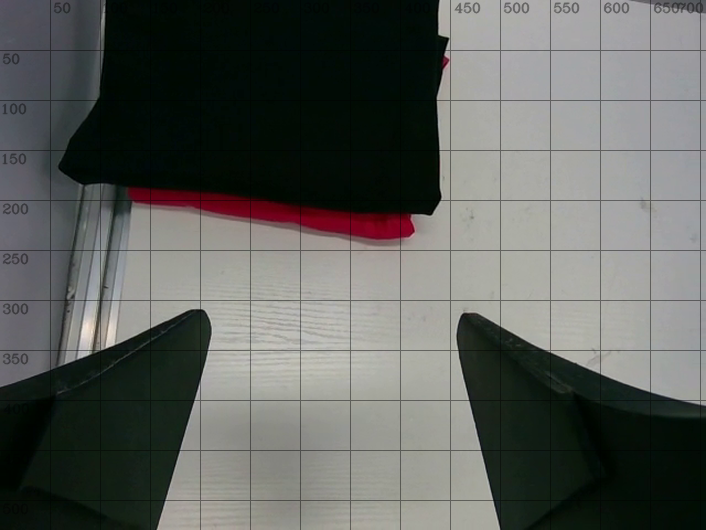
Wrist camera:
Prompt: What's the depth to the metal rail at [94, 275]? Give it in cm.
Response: 33.6

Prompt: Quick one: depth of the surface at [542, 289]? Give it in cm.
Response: 38.3

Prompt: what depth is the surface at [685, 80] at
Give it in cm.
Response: 47.7

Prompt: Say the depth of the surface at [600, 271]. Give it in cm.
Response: 39.9

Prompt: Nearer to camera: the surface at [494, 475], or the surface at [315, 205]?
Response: surface at [494, 475]

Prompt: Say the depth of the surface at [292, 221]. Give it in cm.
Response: 34.3

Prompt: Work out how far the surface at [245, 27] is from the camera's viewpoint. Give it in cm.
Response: 32.5

